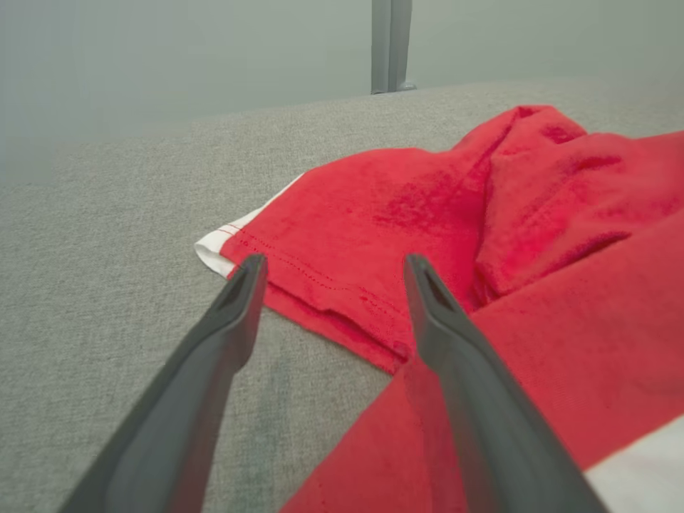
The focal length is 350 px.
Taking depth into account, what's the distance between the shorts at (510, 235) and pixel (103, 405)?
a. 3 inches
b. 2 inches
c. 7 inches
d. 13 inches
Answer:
c
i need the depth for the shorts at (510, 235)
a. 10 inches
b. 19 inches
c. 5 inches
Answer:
c
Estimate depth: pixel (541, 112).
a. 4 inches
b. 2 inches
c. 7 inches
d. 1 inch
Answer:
c
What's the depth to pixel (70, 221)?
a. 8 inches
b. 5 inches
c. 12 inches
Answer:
a
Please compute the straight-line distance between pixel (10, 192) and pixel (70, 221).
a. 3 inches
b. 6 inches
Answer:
a
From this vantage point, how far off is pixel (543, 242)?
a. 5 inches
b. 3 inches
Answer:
a
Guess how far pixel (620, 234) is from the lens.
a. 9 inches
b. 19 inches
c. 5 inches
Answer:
c
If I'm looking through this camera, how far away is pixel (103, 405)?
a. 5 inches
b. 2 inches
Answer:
a
